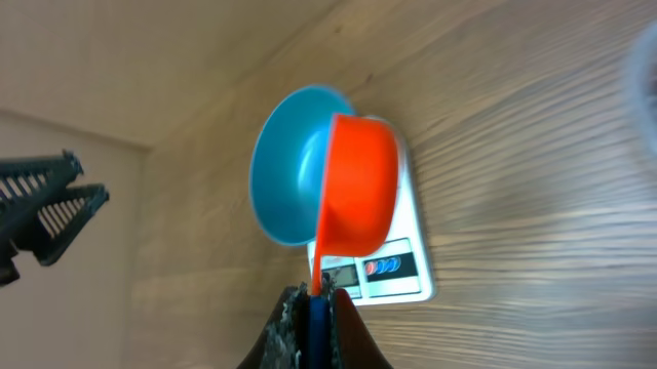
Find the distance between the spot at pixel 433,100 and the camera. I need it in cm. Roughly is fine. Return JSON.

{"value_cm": 37}

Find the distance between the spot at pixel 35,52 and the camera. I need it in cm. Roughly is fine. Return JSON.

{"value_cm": 57}

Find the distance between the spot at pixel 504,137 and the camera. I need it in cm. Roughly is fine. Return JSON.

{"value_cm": 31}

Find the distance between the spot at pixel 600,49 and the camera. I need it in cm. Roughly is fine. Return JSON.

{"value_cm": 27}

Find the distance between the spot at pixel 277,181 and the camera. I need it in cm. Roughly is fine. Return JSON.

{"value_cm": 42}

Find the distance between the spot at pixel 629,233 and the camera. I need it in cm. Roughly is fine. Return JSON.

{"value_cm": 24}

